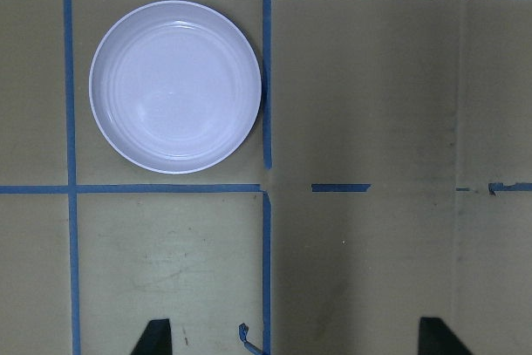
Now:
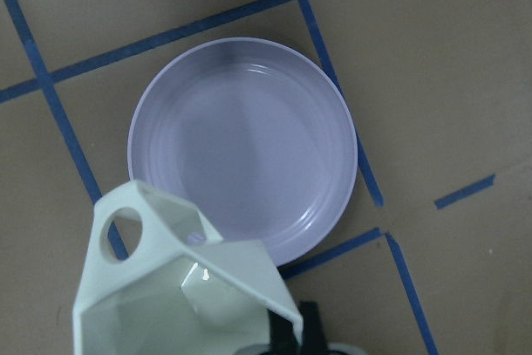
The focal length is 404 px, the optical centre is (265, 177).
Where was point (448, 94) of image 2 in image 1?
[354, 107]
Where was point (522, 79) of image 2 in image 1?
[422, 119]
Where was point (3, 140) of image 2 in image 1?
[26, 19]
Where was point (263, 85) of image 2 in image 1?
[212, 46]
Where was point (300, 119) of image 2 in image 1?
[229, 81]
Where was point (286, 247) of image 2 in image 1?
[183, 167]
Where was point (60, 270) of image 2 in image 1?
[28, 119]
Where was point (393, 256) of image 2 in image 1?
[264, 211]
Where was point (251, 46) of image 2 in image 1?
[211, 15]
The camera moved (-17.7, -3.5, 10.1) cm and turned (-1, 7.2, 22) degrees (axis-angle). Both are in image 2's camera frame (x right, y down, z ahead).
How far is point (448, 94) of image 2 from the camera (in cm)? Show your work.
Match in image 1: (354, 107)
Lens distortion: small
Corrected for the turn = (354, 107) rotated by (1, -7.2, -22) degrees = (270, 83)
Shift in x = 270 − 448 = -178 px
Pixels from centre = 270 − 265 = 5 px
Depth = (focal length × move right − pixels from centre × move ahead) ÷ shift = (404 × (-17.7) − 5 × 10.1) ÷ (-178) = (-7150.8 − 50.5) ÷ (-178) = -7201.3 ÷ (-178) = 40.5 cm
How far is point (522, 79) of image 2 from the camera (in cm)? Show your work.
Match in image 1: (422, 119)
Lens distortion: small
Corrected for the turn = (422, 119) rotated by (1, -7.2, -22) degrees = (335, 71)
Shift in x = 335 − 522 = -187 px
Pixels from centre = 335 − 265 = 70 px
Depth = (focal length × move right − pixels from centre × move ahead) ÷ shift = (404 × (-17.7) − 70 × 10.1) ÷ (-187) = (-7150.8 − 707) ÷ (-187) = -7857.8 ÷ (-187) = 42.0 cm
